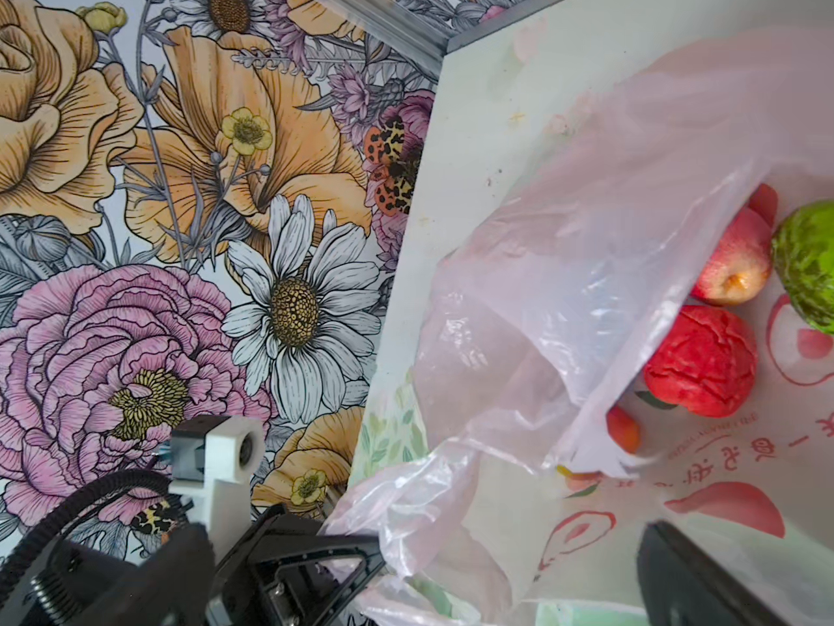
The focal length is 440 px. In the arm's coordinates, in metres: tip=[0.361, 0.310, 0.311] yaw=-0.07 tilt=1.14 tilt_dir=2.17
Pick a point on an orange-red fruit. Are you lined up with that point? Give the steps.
Orange-red fruit: pixel (734, 275)
Spot straight below the gripper: (819, 487)
Gap right in the picture ≈ -0.004 m
Gap up in the picture ≈ 0.118 m
Picture right, in the arm's axes = (cos(yaw), sin(yaw)) = (cos(-0.07), sin(-0.07)) = (0.998, -0.070)
Picture up, in the arm's axes = (-sin(yaw), cos(yaw)) = (0.070, 0.998)
Move = gap right × picture right + gap up × picture up = -0.004 × (0.998, -0.070) + 0.118 × (0.070, 0.998) = (0.004, 0.118) m
Target = tip + move = (0.361, 0.310) + (0.004, 0.118) = (0.365, 0.428) m
Length of the move = √(0.004² + 0.118²) = 0.118 m
Lined up (within 0.02 m)? 0.118 ≥ 0.02, so no
